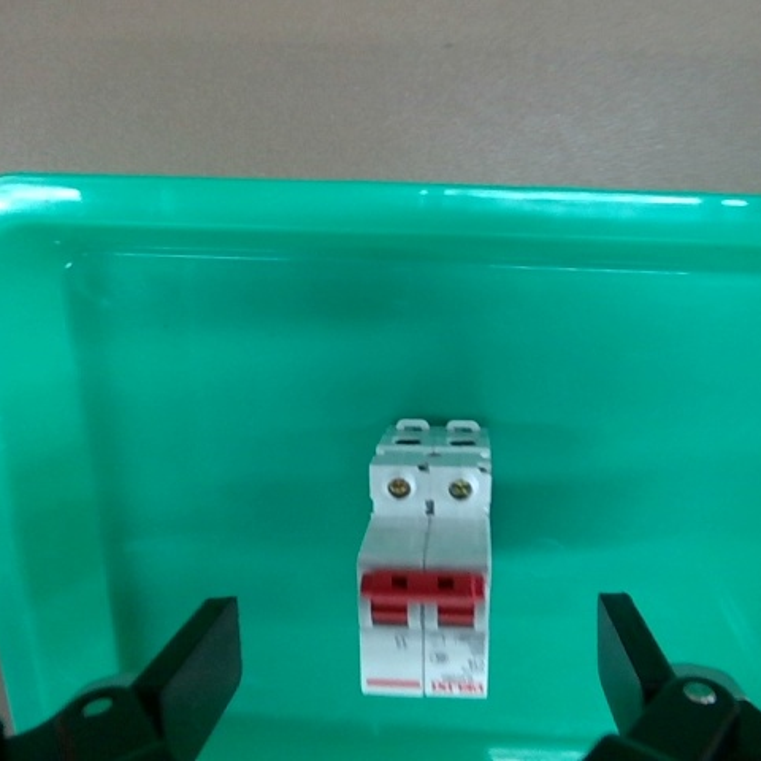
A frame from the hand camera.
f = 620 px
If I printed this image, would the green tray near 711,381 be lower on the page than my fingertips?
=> No.
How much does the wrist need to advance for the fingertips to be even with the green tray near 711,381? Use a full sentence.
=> The remaining forward travel before the fingers are even with the green tray near 711,381 is 2.1 in.
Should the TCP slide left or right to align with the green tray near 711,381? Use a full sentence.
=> Relative to the gripper, the green tray near 711,381 is on the right.
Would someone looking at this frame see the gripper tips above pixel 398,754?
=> Yes.
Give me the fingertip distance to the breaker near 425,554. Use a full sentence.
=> Right now, the breaker near 425,554 is 0.5 in from the gripper tips.
